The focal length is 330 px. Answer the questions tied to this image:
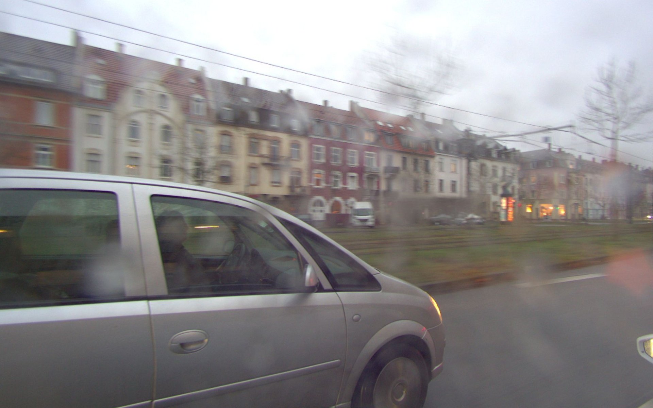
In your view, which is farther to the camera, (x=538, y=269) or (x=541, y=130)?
(x=541, y=130)

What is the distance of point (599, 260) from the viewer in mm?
9934

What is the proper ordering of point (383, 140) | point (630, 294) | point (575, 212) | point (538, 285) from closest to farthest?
point (630, 294) < point (538, 285) < point (575, 212) < point (383, 140)

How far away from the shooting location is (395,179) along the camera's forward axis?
51.4 meters

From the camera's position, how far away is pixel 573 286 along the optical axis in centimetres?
661

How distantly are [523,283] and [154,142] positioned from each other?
3459cm

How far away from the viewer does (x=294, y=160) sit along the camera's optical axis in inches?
1645

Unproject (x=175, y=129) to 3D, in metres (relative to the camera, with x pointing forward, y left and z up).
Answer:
(34.24, 15.72, 7.61)

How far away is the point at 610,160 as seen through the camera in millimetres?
15181

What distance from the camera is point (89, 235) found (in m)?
1.48

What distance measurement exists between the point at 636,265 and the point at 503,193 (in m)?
43.0

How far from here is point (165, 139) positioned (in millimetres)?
33808

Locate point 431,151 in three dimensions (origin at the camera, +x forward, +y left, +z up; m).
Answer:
(55.70, -17.08, 8.84)

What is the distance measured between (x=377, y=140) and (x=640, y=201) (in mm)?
41463

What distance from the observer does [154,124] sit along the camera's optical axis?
3318 centimetres

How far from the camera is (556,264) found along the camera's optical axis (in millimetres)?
8763

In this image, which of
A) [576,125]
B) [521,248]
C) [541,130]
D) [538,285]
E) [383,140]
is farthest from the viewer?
[383,140]

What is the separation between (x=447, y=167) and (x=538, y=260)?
5232 centimetres

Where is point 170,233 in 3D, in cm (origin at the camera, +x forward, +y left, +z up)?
(162, 77, -13)

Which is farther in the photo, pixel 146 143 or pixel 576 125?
pixel 146 143

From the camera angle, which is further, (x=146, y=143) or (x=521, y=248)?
(x=146, y=143)

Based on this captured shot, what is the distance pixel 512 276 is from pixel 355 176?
131 feet

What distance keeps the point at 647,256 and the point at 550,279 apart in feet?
22.9
